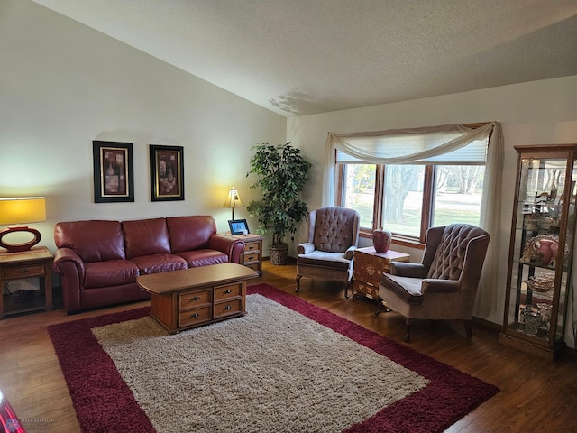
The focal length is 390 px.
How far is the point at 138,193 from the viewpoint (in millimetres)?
5055

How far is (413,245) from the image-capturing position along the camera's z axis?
4.62 meters

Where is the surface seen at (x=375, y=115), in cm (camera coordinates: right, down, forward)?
(112, -130, 501)

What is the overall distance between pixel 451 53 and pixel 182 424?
3506 millimetres

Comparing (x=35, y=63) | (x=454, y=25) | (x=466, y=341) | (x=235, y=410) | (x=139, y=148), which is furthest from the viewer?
(x=139, y=148)

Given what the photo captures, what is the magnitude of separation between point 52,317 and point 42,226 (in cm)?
116

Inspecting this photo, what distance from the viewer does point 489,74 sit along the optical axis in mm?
3574

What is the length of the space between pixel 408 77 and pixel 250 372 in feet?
10.6

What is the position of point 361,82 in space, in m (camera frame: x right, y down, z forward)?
(0.83, -1.51, 4.38)

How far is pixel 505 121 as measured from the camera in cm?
374

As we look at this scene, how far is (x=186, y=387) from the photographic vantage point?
265 cm

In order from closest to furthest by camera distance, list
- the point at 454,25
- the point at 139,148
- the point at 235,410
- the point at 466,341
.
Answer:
the point at 235,410
the point at 454,25
the point at 466,341
the point at 139,148

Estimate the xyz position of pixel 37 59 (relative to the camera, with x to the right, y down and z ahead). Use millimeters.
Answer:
(-2745, -1720, 4238)

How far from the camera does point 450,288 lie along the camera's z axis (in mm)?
3473

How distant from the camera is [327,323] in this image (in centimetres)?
382

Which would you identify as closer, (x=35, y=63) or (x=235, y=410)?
(x=235, y=410)

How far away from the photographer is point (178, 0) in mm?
3527

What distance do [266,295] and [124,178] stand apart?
2.32 m

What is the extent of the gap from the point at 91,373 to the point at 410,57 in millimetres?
3739

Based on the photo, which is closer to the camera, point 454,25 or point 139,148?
point 454,25

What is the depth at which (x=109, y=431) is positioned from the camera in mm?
2199

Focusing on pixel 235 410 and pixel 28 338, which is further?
pixel 28 338

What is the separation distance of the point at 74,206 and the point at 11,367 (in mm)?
2177
